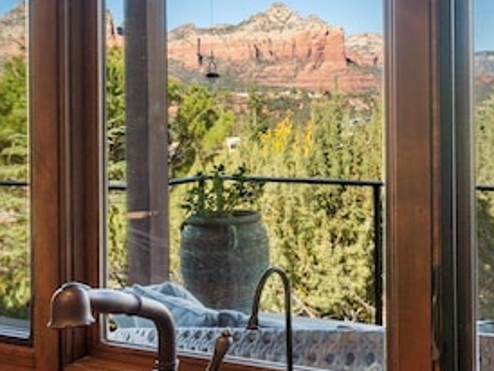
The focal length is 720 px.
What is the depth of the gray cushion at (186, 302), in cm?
186.6
